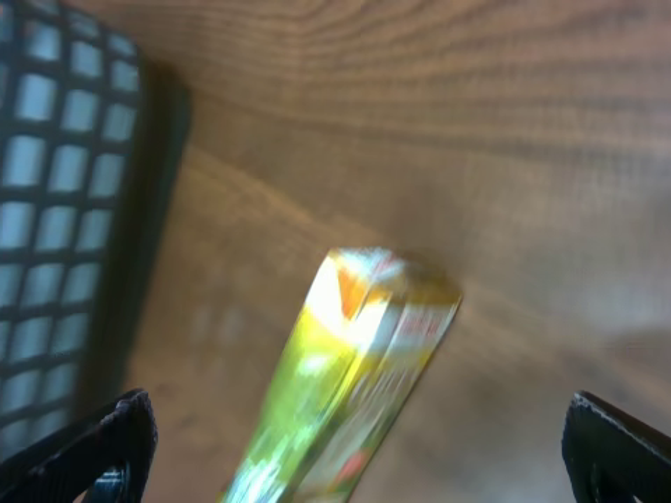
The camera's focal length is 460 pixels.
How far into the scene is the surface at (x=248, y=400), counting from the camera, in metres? 0.271 metres
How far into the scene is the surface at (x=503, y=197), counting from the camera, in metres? 0.185 metres
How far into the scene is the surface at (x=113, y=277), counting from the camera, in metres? 0.321 metres
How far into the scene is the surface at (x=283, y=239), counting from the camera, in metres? 0.264 metres
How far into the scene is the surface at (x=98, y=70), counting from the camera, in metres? 0.269 metres
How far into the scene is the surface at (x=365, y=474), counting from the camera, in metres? 0.218 metres
